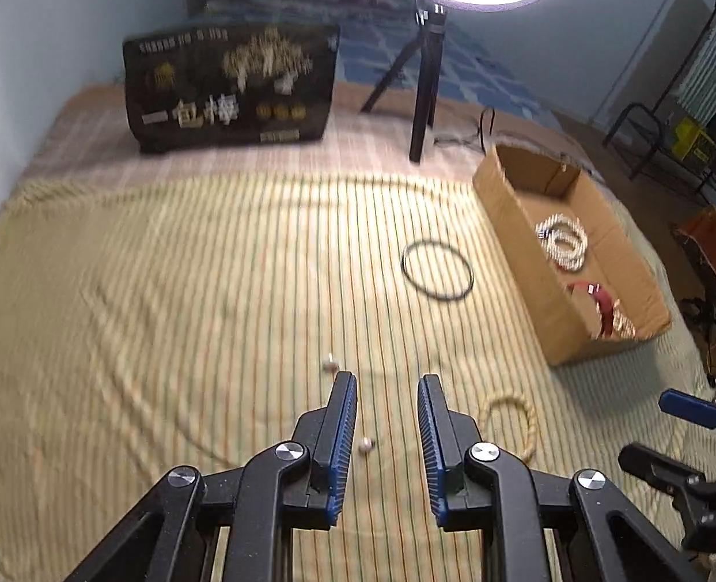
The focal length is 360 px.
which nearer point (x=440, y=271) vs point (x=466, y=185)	Point (x=440, y=271)
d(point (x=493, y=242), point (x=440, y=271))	3.3 inches
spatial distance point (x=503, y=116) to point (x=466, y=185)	11.8 inches
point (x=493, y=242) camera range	14.1 inches
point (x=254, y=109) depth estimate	13.6 inches
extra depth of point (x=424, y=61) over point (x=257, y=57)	2.2 inches
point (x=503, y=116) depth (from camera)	22.9 inches
